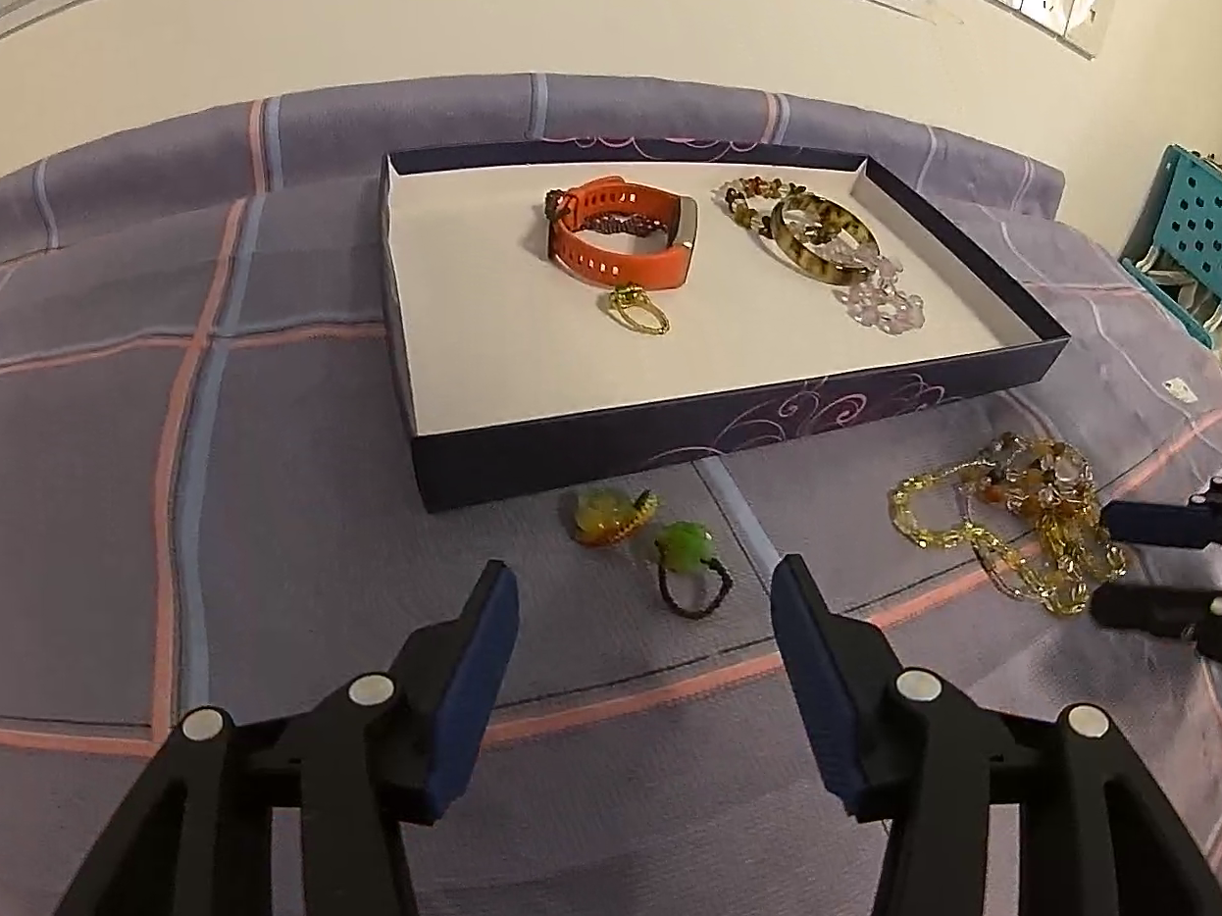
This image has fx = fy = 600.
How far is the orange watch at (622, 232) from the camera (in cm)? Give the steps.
Actual size ≈ 6.0 cm
Endpoints: (548, 227), (694, 237)
Size in pixels = √((694 − 548)² + (237 − 227)²) = 146 px
Depth = focal length × actual size ÷ size in pixels = 600 × 6.0 ÷ 146 = 24.7 cm
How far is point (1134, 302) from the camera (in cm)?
38.1
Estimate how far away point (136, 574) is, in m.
0.120
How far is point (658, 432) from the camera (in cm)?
17.1
